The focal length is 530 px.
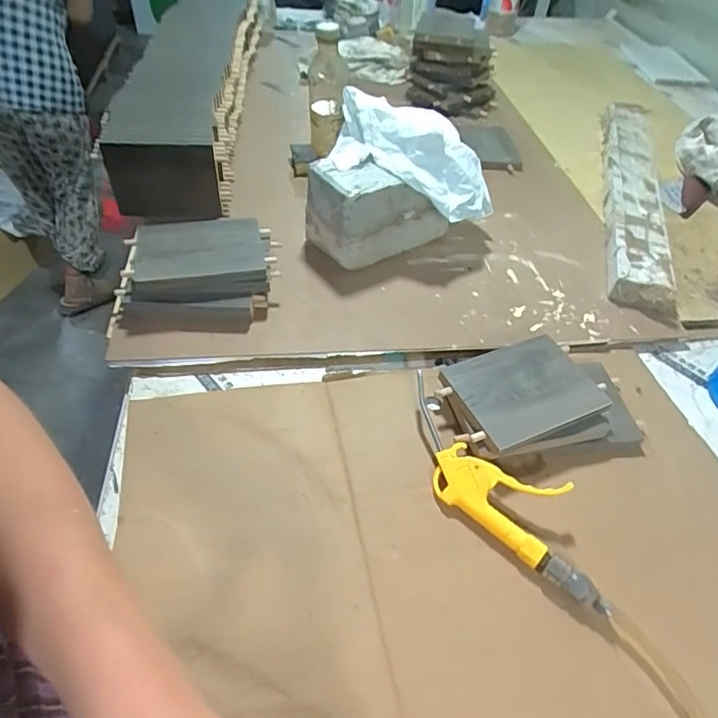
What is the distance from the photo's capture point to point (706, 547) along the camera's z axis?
52.6cm

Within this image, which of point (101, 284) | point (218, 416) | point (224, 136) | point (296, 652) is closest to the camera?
point (296, 652)

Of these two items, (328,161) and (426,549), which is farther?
(328,161)

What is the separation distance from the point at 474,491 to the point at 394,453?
0.096 m

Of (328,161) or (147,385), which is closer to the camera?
(147,385)

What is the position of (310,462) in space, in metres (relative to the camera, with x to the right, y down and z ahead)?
(-0.051, 0.109, 0.558)

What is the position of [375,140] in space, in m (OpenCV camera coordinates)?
(0.023, -0.298, 0.721)

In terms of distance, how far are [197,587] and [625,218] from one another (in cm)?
80.2

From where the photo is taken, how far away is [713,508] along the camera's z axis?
0.557m

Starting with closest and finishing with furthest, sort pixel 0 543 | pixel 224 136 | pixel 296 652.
pixel 0 543 → pixel 296 652 → pixel 224 136

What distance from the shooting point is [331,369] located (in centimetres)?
65.6

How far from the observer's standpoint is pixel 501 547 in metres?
0.500

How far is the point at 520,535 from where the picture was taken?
494mm

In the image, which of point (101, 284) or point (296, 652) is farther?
point (101, 284)

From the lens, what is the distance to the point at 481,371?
595 millimetres

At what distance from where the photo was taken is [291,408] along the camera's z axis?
0.601m

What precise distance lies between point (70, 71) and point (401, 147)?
1304mm

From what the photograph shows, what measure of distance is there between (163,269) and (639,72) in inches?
60.22

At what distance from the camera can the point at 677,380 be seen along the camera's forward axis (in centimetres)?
68.3

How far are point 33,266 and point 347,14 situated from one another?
1514 millimetres

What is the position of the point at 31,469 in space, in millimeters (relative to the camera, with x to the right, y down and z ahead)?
(-168, 57, 270)

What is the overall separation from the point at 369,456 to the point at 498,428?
140 millimetres

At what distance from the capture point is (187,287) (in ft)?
2.103
